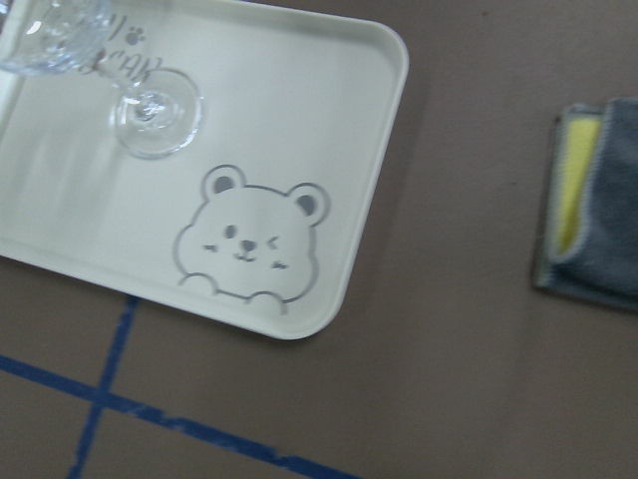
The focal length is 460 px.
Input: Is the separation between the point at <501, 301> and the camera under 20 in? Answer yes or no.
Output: Yes
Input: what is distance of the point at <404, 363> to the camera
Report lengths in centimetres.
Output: Approximately 29.3 cm.
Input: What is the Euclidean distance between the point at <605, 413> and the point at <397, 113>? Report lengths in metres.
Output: I'd say 0.229 m.
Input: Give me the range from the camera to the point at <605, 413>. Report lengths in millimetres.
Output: Estimated at 273 mm.
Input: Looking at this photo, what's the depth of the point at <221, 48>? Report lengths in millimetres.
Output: 347 mm from the camera.
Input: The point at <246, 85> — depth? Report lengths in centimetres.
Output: Its depth is about 34.0 cm.
